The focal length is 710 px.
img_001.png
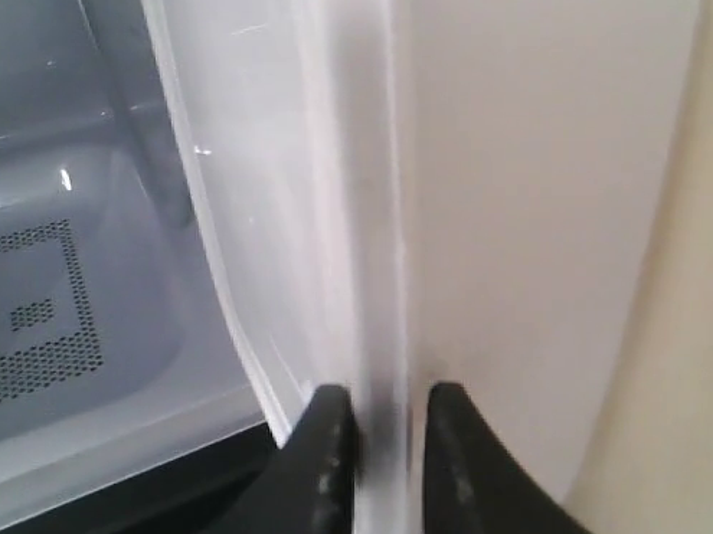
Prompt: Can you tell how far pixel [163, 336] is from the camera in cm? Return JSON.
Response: {"answer_cm": 34.4}

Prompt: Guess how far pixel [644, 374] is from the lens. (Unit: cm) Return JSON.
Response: {"answer_cm": 14.7}

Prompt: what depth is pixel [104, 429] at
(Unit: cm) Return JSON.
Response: {"answer_cm": 28.0}

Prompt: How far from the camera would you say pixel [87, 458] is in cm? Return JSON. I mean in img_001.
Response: {"answer_cm": 27.2}

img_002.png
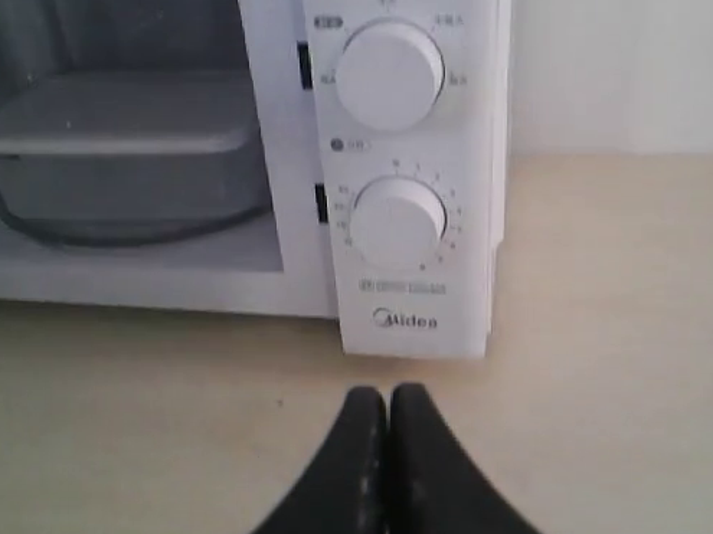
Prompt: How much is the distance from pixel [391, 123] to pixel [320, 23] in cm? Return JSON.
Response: {"answer_cm": 5.2}

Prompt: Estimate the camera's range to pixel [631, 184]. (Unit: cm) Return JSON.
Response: {"answer_cm": 59.9}

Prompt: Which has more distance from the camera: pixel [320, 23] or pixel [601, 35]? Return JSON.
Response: {"answer": "pixel [601, 35]"}

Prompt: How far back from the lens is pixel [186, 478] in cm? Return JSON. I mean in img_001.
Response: {"answer_cm": 26.9}

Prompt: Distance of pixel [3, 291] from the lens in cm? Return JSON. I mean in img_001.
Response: {"answer_cm": 38.7}

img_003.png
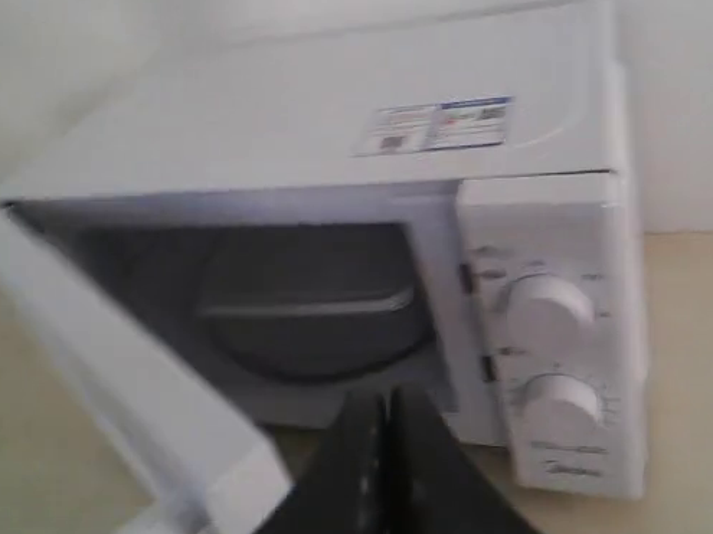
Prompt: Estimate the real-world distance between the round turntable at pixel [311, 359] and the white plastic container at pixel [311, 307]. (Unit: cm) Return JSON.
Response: {"answer_cm": 6.4}

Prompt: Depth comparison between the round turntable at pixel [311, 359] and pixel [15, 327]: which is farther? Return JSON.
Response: {"answer": "pixel [15, 327]"}

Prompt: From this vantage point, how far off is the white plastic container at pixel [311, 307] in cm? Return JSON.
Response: {"answer_cm": 55.5}

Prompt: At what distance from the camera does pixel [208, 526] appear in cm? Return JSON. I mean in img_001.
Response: {"answer_cm": 26.1}

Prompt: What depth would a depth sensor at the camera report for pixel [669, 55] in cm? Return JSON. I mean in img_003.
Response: {"answer_cm": 59.6}

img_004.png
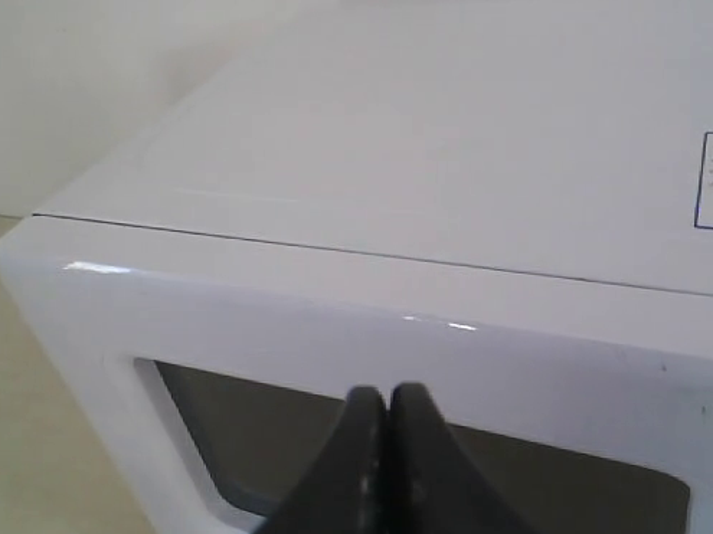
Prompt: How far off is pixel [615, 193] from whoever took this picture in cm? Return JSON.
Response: {"answer_cm": 25.8}

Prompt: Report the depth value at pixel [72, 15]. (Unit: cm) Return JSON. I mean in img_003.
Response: {"answer_cm": 75.5}

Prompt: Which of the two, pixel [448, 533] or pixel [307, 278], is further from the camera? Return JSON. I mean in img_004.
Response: {"answer": "pixel [307, 278]"}

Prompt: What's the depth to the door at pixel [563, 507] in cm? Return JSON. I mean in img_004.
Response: {"answer_cm": 26.0}

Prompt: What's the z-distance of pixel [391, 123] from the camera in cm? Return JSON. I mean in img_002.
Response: {"answer_cm": 30.7}

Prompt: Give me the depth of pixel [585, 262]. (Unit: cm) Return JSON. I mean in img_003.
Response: {"answer_cm": 35.8}

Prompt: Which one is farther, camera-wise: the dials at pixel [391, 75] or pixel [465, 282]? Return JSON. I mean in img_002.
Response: {"answer": "pixel [465, 282]"}

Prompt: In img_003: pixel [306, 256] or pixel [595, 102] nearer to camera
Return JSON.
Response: {"answer": "pixel [595, 102]"}

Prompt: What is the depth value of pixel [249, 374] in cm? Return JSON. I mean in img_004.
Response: {"answer_cm": 28.5}

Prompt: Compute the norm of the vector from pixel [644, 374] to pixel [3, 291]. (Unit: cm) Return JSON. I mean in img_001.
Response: {"answer_cm": 34.4}

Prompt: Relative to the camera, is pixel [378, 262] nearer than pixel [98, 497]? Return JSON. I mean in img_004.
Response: {"answer": true}

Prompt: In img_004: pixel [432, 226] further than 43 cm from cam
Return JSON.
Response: {"answer": false}

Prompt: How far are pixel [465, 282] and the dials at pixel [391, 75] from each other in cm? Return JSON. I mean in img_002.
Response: {"answer_cm": 12.0}

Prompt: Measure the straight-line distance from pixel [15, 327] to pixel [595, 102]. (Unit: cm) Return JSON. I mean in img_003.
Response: {"answer_cm": 71.2}

